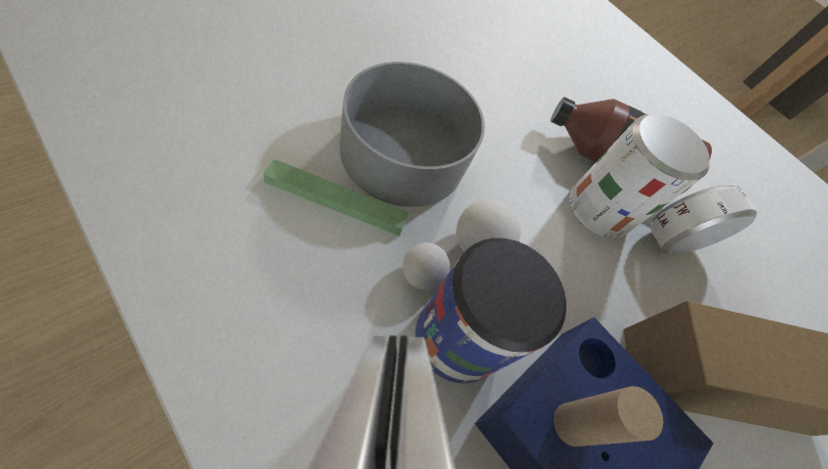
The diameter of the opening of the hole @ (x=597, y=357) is 0.03 m.
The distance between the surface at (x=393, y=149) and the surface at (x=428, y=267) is 0.15 m.
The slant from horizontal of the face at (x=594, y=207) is 90°.
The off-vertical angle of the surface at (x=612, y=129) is 44°.
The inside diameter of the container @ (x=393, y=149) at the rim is 0.13 m.
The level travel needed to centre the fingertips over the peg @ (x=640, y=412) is 0.15 m.
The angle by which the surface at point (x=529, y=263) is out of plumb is 90°.
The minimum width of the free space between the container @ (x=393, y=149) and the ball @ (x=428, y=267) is 0.05 m.
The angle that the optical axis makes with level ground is 58°.
